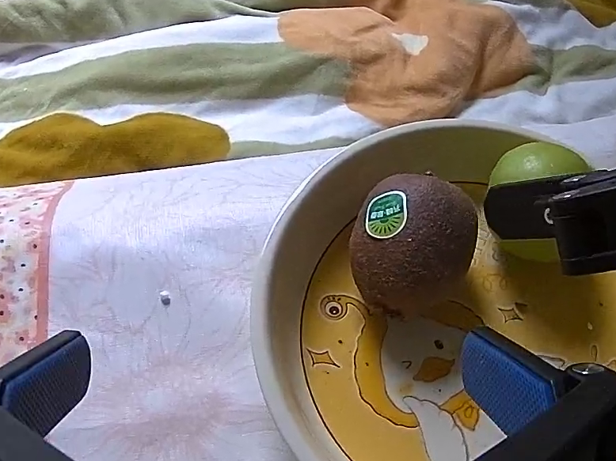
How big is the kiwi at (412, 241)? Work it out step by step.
True size ≈ 5.8 cm
Edges: (382, 311), (441, 178)
Size in the image = √((441 − 382)² + (311 − 178)²) = 145 px
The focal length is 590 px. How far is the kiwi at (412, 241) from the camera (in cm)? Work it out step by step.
Distance = focal length × true size ÷ size in the image = 590 × 5.8 ÷ 145 = 23.6 cm
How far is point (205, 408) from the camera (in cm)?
22.6
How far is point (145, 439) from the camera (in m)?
0.218
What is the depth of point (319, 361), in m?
0.231
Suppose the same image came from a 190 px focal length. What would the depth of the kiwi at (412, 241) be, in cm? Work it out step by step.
Distance = focal length × true size ÷ size in the image = 190 × 5.8 ÷ 145 = 7.6 cm
